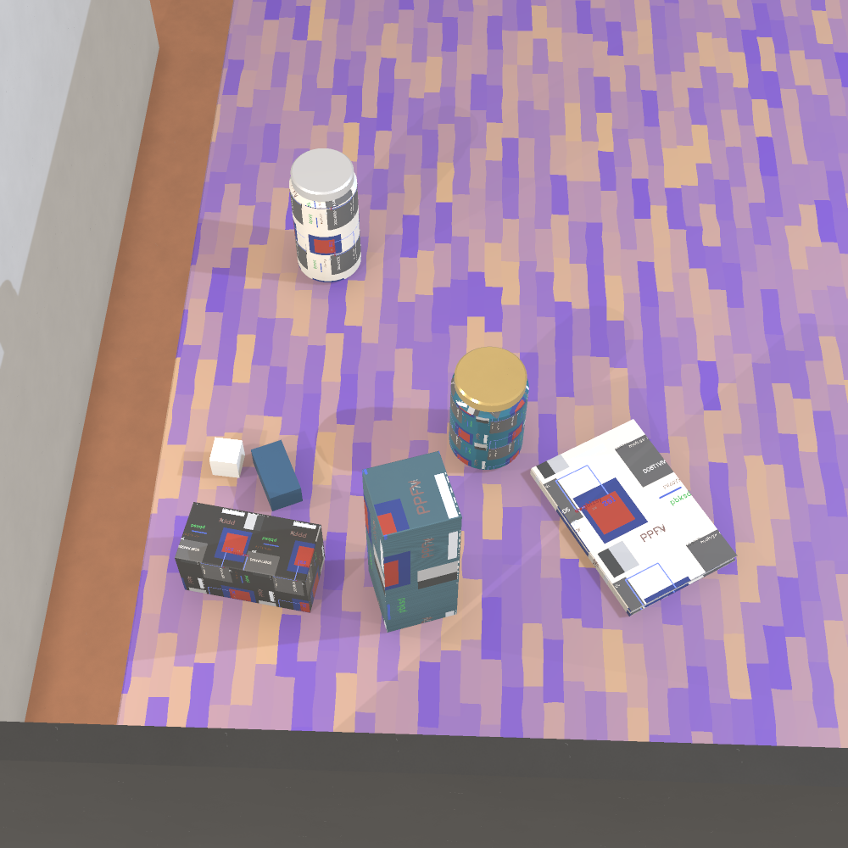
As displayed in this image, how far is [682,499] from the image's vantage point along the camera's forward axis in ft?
4.66

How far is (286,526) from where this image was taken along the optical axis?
52.52 inches

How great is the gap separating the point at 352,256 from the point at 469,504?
33.4 cm

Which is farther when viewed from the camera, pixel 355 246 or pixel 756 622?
pixel 355 246

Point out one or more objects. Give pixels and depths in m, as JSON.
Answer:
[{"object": "jar", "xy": [326, 214], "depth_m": 1.486}]

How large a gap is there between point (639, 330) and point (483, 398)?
287 millimetres

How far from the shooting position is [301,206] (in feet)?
4.87

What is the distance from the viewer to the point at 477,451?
1418mm

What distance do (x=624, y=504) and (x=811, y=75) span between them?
714 mm

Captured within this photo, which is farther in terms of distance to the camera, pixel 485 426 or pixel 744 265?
pixel 744 265

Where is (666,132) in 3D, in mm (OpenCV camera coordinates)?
(305, -367, 1724)

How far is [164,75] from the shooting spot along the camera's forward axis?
8.677ft

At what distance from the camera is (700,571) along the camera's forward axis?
1375 mm

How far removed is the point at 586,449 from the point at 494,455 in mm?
104

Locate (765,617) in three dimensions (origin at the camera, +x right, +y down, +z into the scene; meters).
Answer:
(0.339, 0.192, 1.359)

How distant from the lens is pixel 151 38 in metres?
2.62

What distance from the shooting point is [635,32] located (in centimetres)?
182.5

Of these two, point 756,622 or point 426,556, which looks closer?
point 426,556
